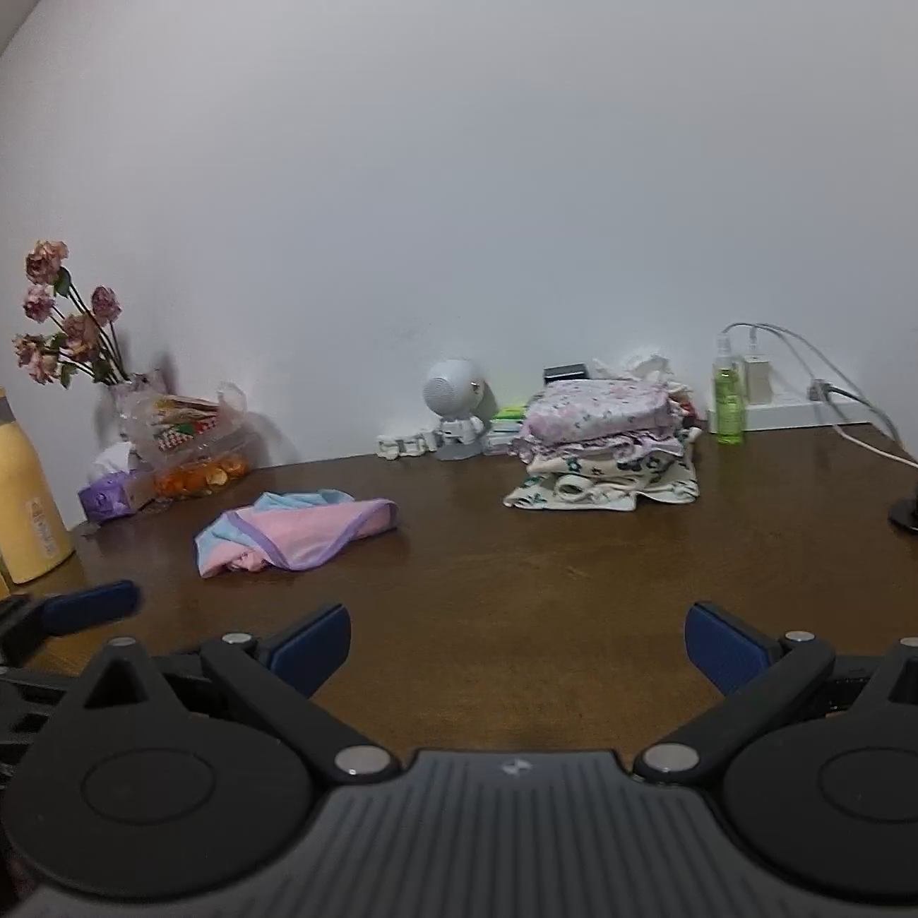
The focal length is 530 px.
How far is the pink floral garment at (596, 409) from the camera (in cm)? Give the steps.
True size ≈ 13.3 cm
Endpoints: (527, 414), (676, 404)
Size in pixels = √((676 - 527)² + (414 - 404)²) = 149 px
Distance from the camera = focal length × true size / size in pixels = 530 × 13.3 / 149 = 47.3 cm
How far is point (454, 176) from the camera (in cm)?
62.6
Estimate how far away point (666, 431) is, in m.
0.458
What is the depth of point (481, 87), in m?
0.565
